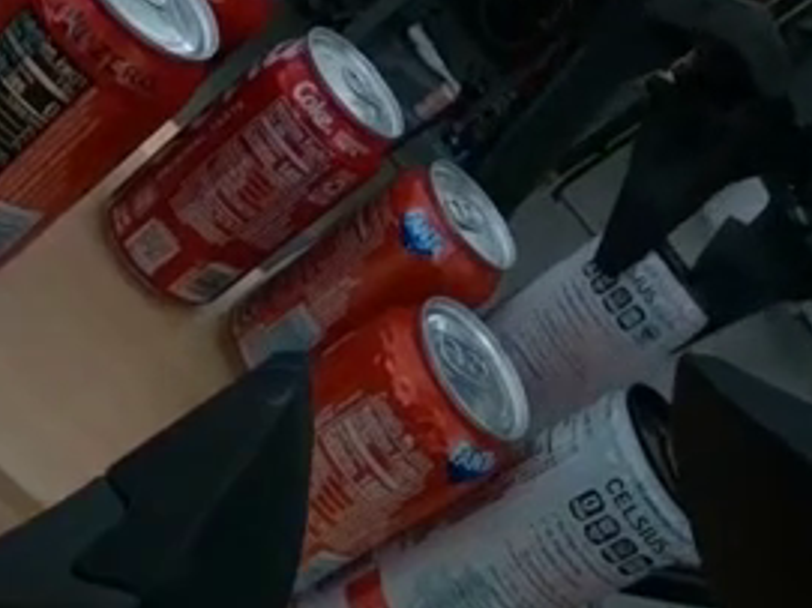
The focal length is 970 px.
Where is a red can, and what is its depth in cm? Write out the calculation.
Position in the image: (289, 145)
Opposite edges: (142, 274), (372, 68)
Size in pixels = sqrt((372 - 142)^2 + (274 - 68)^2) = 309 px
True size ≈ 12.6 cm
Depth = focal length * true size / size in pixels = 970 * 12.6 / 309 = 39.6 cm
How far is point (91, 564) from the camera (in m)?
0.06
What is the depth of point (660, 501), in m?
0.30
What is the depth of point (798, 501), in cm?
7.9
